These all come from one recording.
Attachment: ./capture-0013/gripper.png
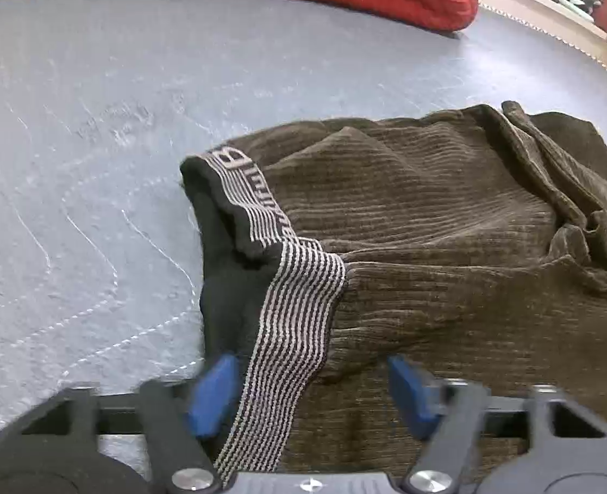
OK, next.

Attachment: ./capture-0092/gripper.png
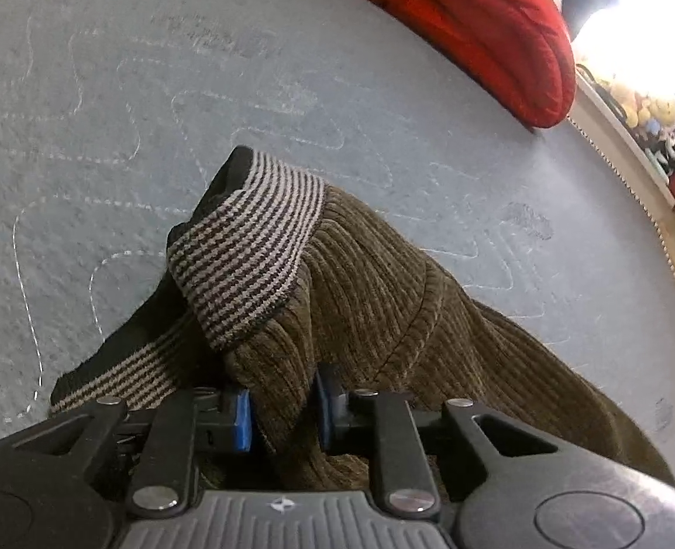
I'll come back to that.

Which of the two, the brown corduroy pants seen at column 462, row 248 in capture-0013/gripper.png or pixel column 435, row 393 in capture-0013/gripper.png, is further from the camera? The brown corduroy pants seen at column 462, row 248 in capture-0013/gripper.png is further.
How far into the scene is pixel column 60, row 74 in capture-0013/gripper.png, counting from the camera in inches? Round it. I'd say 17 in.
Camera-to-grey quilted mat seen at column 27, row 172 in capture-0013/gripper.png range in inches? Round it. That's 12 in.
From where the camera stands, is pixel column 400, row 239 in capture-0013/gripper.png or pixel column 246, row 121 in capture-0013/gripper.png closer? The nearer one is pixel column 400, row 239 in capture-0013/gripper.png.
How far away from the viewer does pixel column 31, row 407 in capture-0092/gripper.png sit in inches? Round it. Its depth is about 5 in.
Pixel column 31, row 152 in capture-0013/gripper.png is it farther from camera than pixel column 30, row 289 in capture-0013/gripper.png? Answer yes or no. Yes
